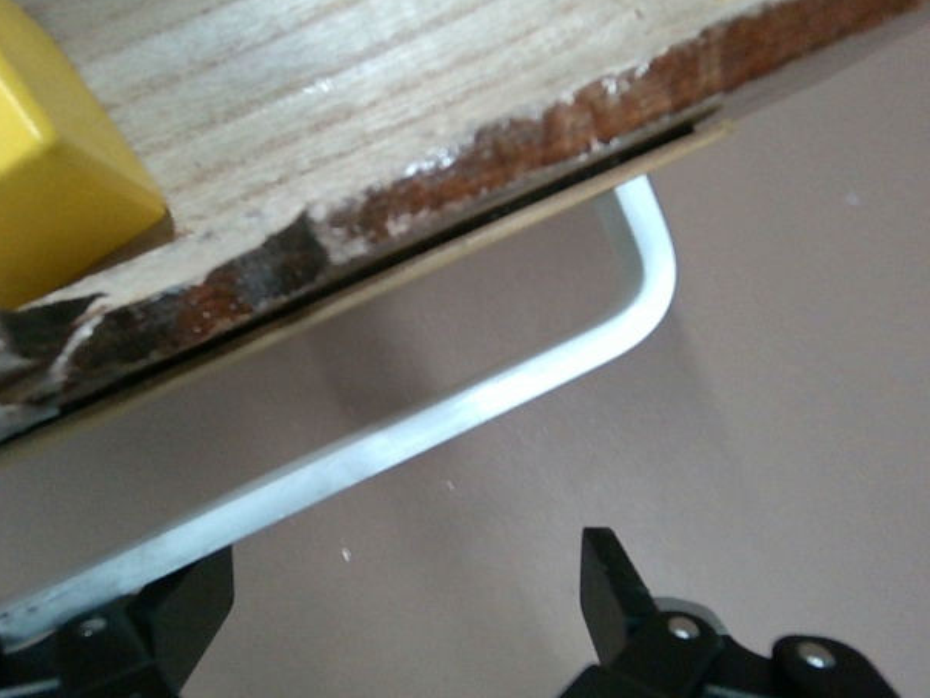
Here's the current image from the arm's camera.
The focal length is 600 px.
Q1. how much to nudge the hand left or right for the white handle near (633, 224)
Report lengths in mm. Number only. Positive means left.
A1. -52

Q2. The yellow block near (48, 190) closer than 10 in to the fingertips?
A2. yes

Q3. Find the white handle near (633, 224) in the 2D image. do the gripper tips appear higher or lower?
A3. lower

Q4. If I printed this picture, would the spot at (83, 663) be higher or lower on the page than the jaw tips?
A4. lower

